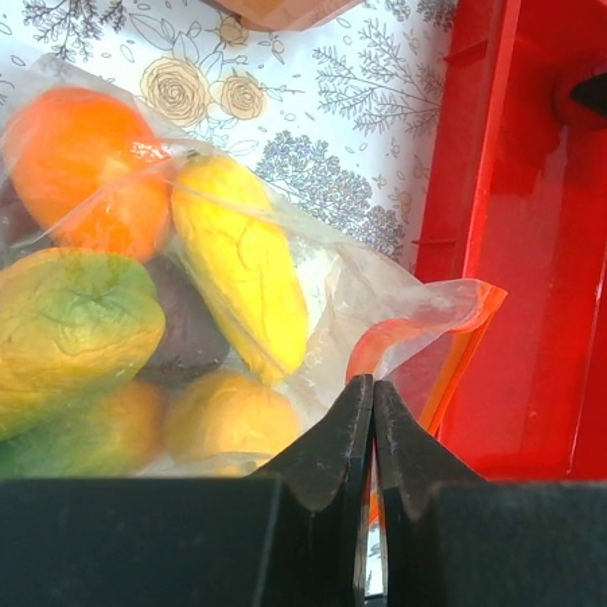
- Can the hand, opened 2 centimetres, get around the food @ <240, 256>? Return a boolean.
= False
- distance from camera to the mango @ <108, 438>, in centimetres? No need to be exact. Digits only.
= 25
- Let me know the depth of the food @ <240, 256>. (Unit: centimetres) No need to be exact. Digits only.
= 26
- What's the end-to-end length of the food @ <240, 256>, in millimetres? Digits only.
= 118
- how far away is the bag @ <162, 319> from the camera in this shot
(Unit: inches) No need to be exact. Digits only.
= 9
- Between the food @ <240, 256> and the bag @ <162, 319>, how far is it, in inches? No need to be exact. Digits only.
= 2
